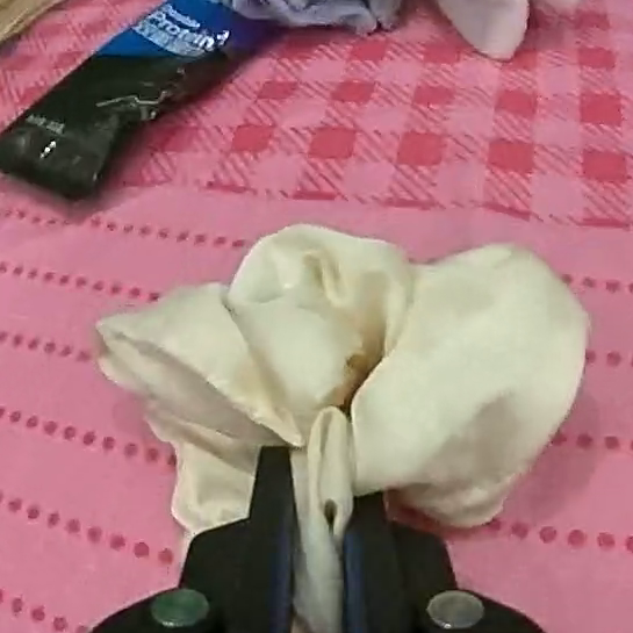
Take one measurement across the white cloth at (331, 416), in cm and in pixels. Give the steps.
Actual size: about 7.2 cm
Edges: (183, 527), (540, 261)
Size in the image = sqrt((540 - 183)^2 + (527 - 261)^2) = 445 px
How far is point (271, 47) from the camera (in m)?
0.25
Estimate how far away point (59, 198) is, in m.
0.21
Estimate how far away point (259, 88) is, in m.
0.23
